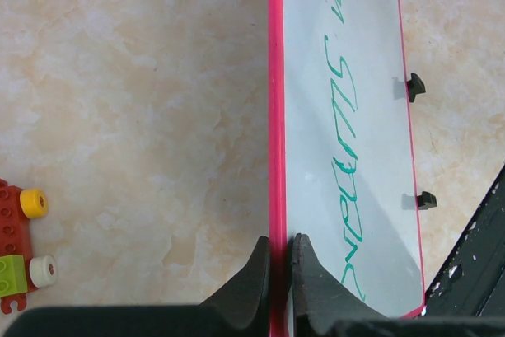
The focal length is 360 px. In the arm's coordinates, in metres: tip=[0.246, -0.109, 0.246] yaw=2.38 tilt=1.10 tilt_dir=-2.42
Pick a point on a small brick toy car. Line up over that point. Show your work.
Small brick toy car: pixel (1, 245)
Spot straight below the gripper: (246, 265)
Offset right in the image ≈ -0.214 m
Offset up in the image ≈ 0.013 m
Image right, in the arm's axes = (cos(yaw), sin(yaw)) = (cos(2.38), sin(2.38)) = (-0.724, 0.690)
Image up, in the arm's axes = (-sin(yaw), cos(yaw)) = (-0.690, -0.724)
Move = offset right × image right + offset up × image up = -0.214 × (-0.724, 0.690) + 0.013 × (-0.690, -0.724) = (0.146, -0.157) m
New position = tip + move = (0.246, -0.109) + (0.146, -0.157) = (0.392, -0.266) m
Length of the move = √(0.146² + (-0.157)²) = 0.214 m
Lined up before moving (within 0.02 m)? 0.214 ≥ 0.02, so no
